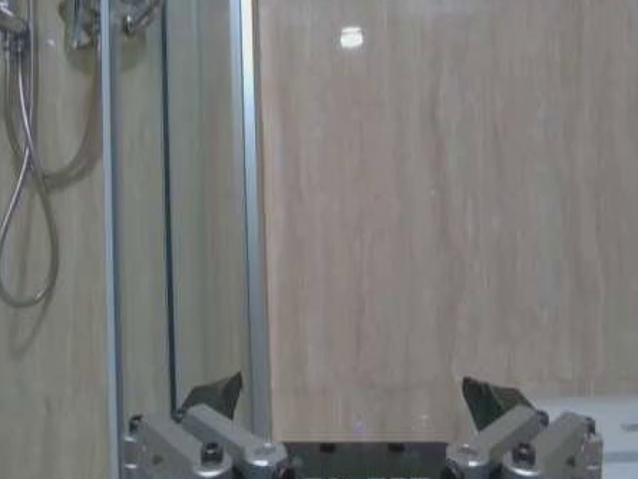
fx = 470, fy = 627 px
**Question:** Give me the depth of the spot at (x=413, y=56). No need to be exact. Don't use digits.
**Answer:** Nine hundred thirty-five millimetres

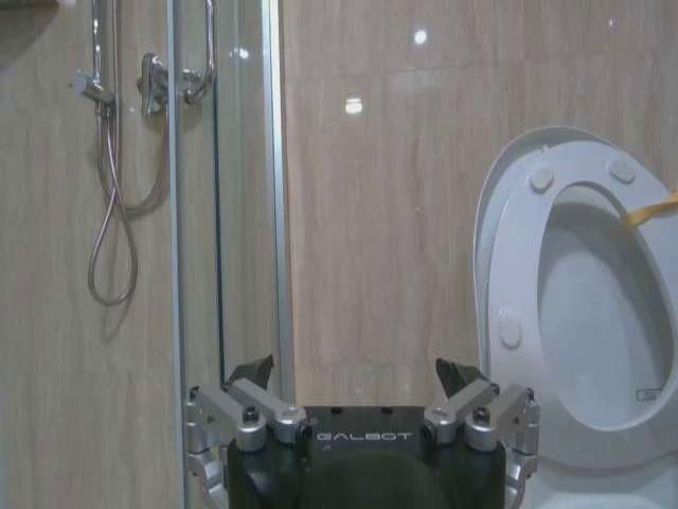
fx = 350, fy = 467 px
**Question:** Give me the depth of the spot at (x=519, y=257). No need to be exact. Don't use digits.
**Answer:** Five hundred seventy-five millimetres

